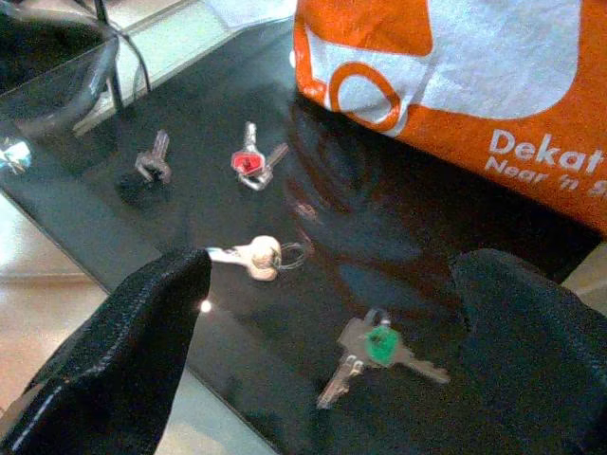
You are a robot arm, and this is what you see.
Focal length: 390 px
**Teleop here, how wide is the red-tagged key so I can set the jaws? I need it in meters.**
0.02 metres

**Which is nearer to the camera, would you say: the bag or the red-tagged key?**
the bag

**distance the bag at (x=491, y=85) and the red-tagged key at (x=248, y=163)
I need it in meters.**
0.16 metres

